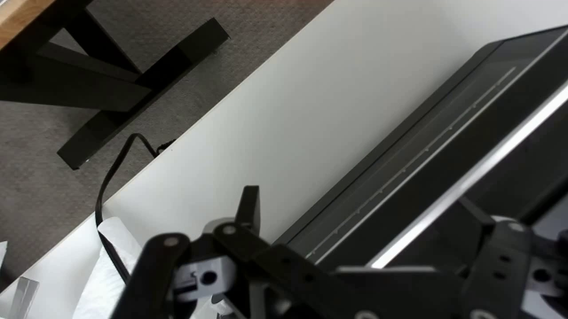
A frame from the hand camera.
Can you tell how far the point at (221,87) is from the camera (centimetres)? 102.2 centimetres
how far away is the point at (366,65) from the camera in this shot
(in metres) 0.342 metres
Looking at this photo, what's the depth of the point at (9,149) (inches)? 42.0 inches
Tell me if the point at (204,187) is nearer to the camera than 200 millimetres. Nope
